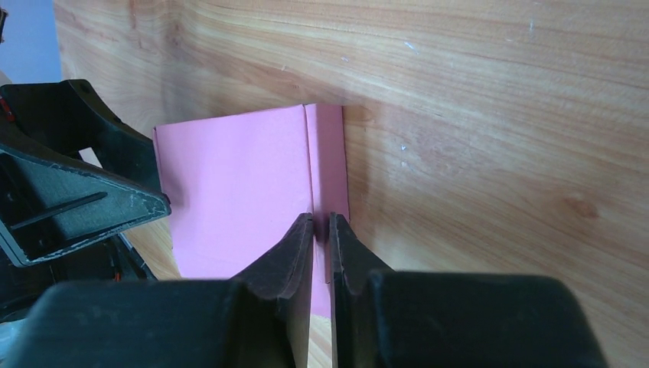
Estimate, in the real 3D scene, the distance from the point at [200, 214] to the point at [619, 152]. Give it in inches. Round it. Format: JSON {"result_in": 8}
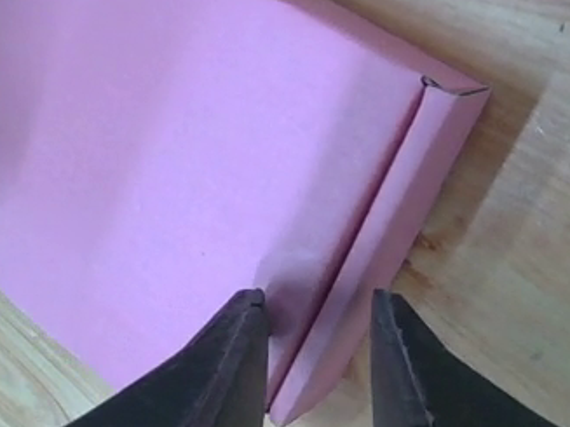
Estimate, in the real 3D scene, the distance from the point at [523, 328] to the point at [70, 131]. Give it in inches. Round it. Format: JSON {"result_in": 4}
